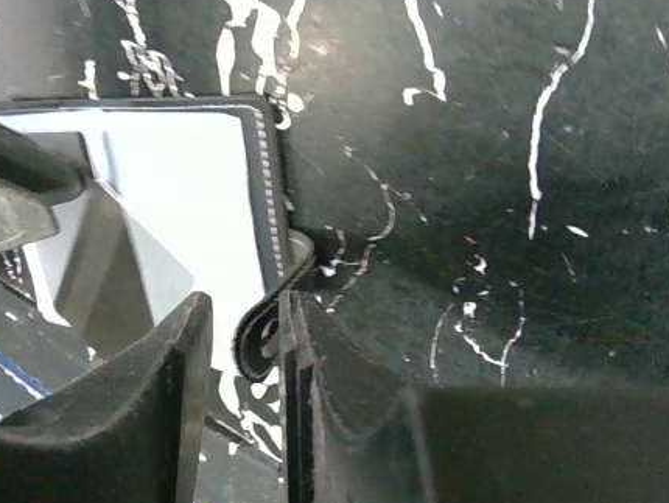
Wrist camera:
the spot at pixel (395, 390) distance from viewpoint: 8.5 centimetres
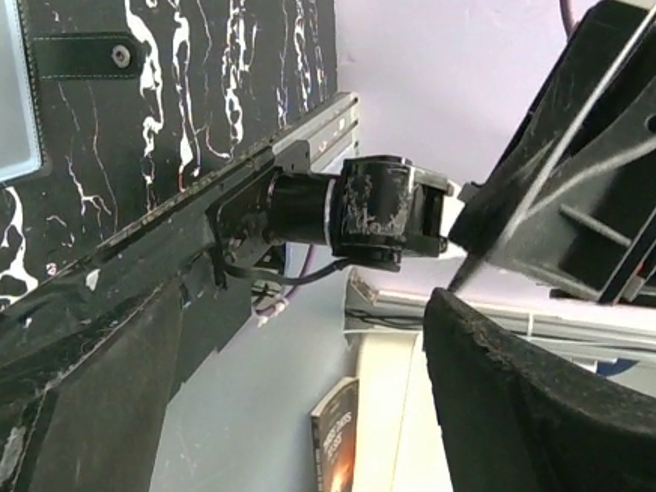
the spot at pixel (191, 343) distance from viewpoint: 41.8 centimetres
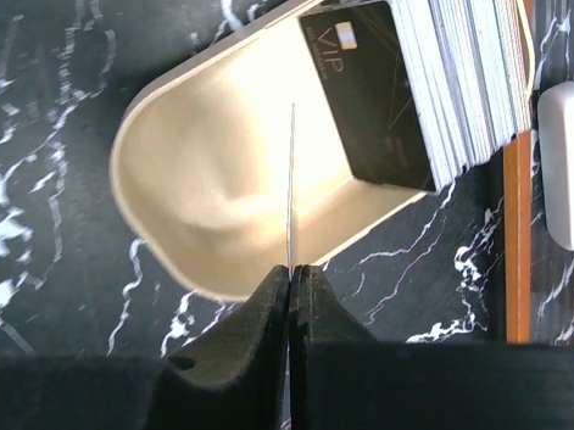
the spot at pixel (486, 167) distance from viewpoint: 28.1 centimetres
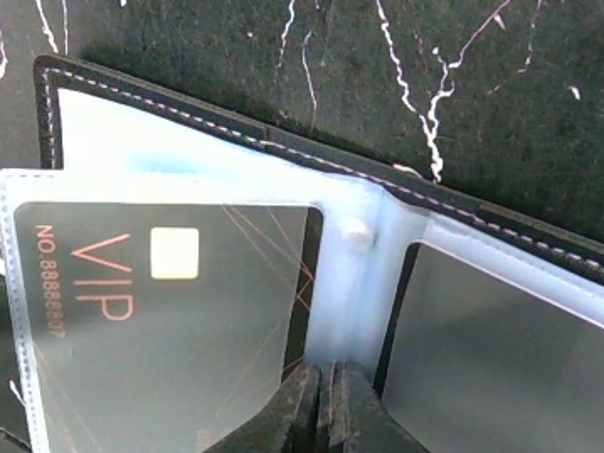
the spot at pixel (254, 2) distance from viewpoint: 12.8 centimetres
